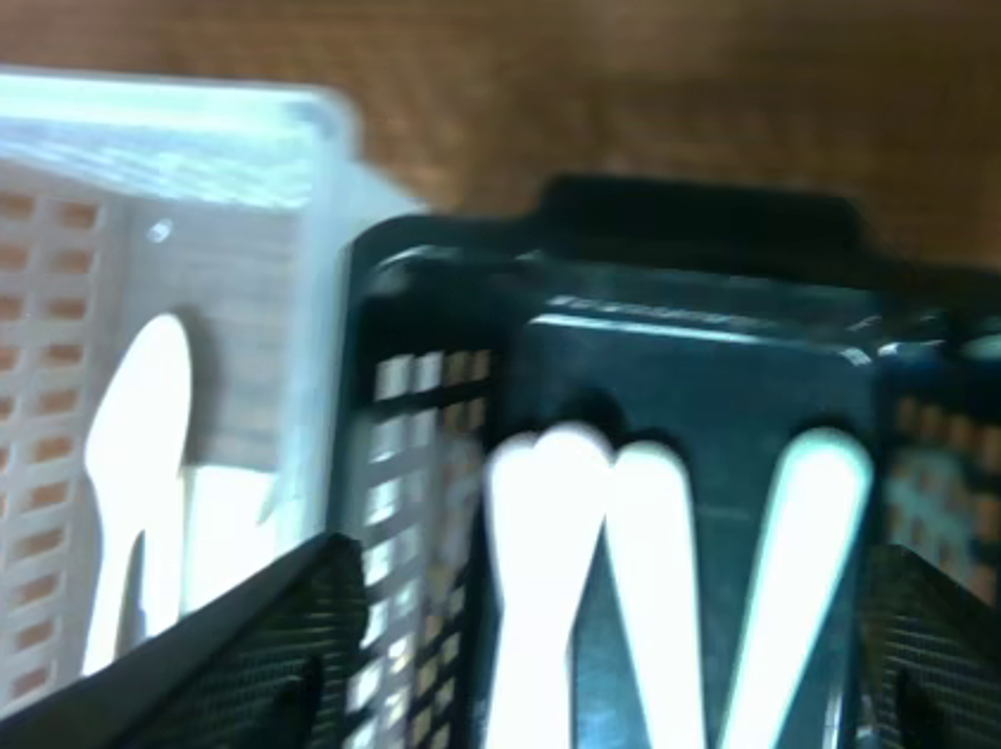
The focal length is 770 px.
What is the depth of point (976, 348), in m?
0.135
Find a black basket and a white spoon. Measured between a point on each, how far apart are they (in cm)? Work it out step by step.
Black basket: at (735, 341), depth ≈ 20.8 cm
White spoon: at (823, 474), depth ≈ 19.7 cm
Gap across the image ≈ 3.9 cm
Depth gap = 20.8 - 19.7 = 1.1 cm
Total distance = sqrt(gap across the image^2 + depth gap^2) = sqrt(3.9^2 + 1.1^2) = 4.1 cm
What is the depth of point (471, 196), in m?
0.220
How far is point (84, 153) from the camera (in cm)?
17.1
